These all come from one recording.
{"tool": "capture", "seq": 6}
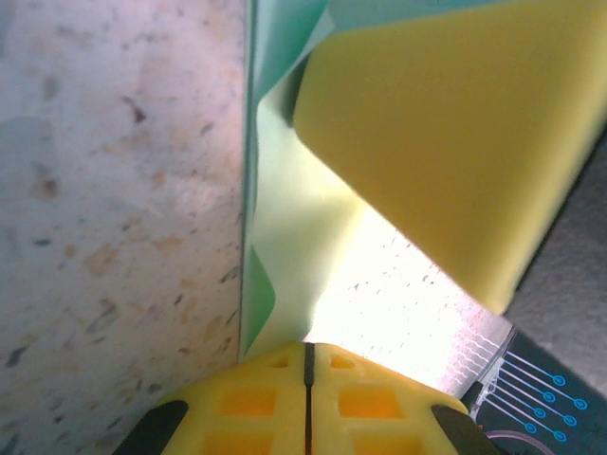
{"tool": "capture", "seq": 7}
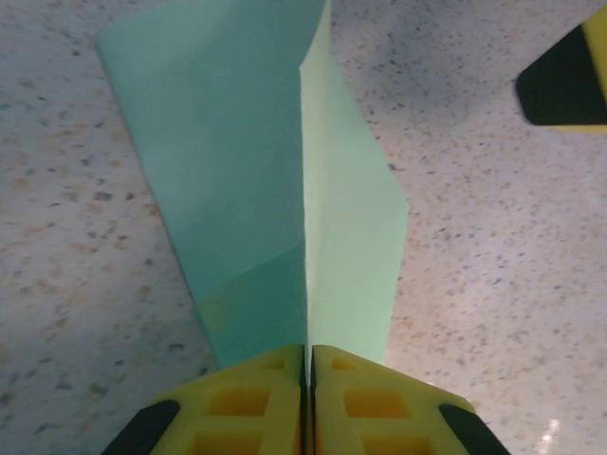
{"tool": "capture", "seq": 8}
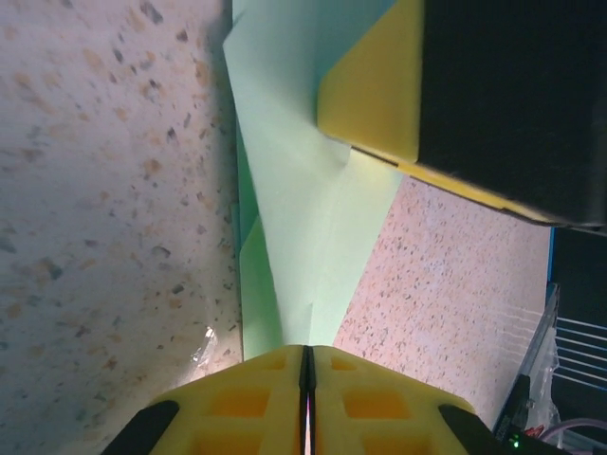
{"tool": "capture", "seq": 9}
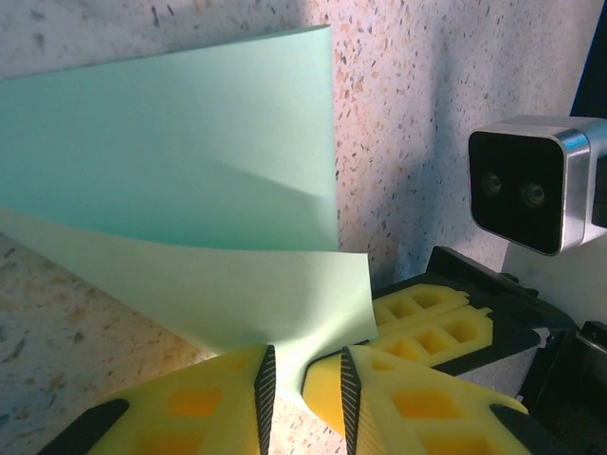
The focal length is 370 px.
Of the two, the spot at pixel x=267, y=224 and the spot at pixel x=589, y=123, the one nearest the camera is the spot at pixel x=267, y=224.
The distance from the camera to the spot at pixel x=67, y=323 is 67 millimeters.
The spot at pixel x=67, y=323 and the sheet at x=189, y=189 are 33 millimeters apart.
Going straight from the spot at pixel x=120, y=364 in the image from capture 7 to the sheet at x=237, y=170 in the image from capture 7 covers 72 millimeters.
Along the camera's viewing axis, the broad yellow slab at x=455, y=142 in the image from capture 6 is 41 millimeters out.
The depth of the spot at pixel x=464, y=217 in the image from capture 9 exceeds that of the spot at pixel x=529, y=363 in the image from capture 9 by 131 millimeters.
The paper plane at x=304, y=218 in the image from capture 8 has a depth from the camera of 117 millimeters.
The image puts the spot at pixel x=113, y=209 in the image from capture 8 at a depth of 77 millimeters.
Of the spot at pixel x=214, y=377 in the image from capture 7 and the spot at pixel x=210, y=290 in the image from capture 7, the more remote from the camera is the spot at pixel x=210, y=290 in the image from capture 7.
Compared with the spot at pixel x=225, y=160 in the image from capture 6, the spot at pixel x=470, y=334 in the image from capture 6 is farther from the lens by 237 millimeters.
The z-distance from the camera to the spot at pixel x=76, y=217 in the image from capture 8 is 72 millimeters.
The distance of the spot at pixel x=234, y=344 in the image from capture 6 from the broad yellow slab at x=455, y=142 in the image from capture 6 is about 56 millimeters.
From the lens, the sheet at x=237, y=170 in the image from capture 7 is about 133 millimeters away.
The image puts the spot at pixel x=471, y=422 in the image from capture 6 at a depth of 58 millimeters.
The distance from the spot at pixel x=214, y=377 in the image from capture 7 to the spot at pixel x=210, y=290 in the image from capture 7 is 48 millimeters.
